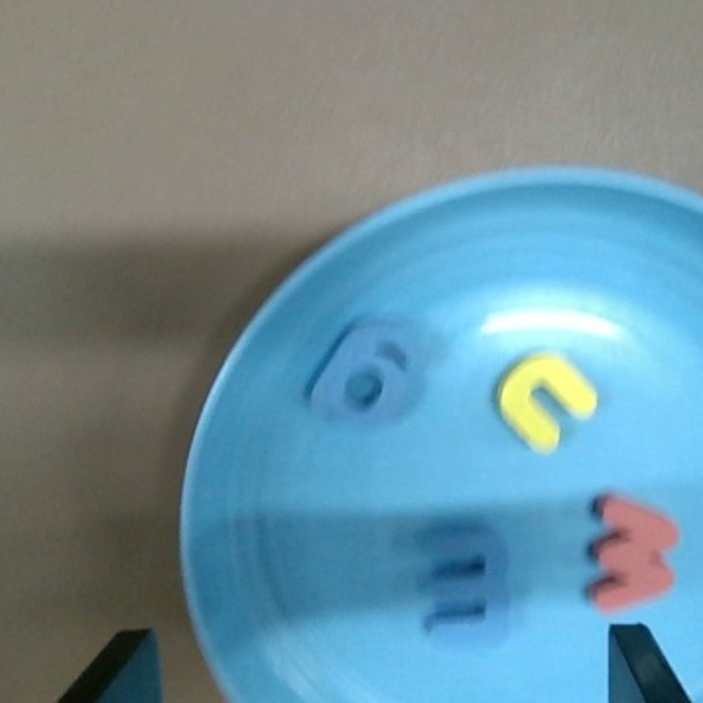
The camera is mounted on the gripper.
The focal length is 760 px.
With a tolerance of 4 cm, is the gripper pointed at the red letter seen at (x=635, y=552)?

Nope.

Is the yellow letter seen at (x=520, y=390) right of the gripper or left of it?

Right.

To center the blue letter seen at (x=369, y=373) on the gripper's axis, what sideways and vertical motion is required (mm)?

Left: 7 mm, up: 50 mm.

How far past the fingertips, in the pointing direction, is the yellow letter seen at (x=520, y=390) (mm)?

~55 mm.

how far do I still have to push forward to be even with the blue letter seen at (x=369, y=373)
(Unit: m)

~0.058 m.

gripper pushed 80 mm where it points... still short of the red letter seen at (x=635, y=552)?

Nope.

